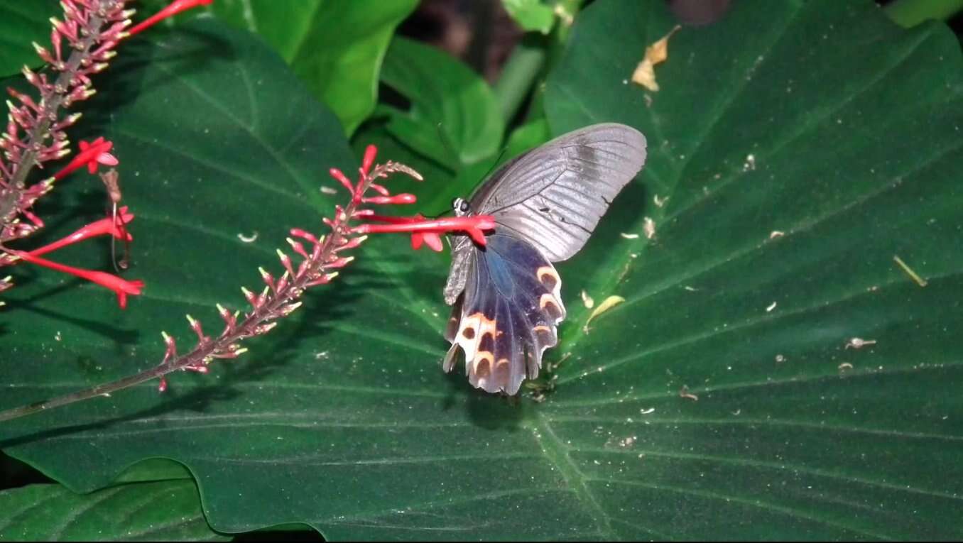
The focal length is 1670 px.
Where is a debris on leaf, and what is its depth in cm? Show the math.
Position in the image: (651, 61)
Edges: (640, 84), (675, 25)
Span in pixels = √((675 - 640)² + (84 - 25)²) = 69 px
Actual span ≈ 1.8 cm
Depth = focal length × actual span / span in pixels = 1670 × 1.8 / 69 = 43.6 cm
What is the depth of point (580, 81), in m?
0.44
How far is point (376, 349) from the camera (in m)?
0.40
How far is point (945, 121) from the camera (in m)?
0.41
